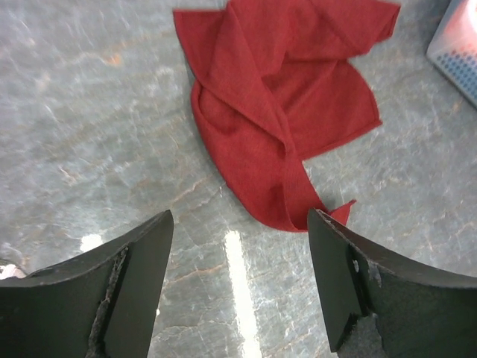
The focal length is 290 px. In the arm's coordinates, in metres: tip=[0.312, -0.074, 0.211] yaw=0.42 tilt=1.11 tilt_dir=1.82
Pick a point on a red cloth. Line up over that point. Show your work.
Red cloth: pixel (279, 97)
Spot straight below the gripper: (185, 228)
Offset right in the image ~ 0.119 m
Offset up in the image ~ 0.177 m
Image right, in the arm's axes = (cos(yaw), sin(yaw)) = (cos(0.42), sin(0.42)) = (0.913, 0.408)
Image up, in the arm's axes = (-sin(yaw), cos(yaw)) = (-0.408, 0.913)
Move = offset right * image right + offset up * image up = 0.119 * (0.913, 0.408) + 0.177 * (-0.408, 0.913) = (0.036, 0.210) m
Goal = tip + move = (0.312, -0.074) + (0.036, 0.210) = (0.348, 0.136) m
Length of the move = sqrt(0.036**2 + 0.210**2) = 0.213 m
Lined up before the move (within 0.02 m)? 0.213 >= 0.02, so no
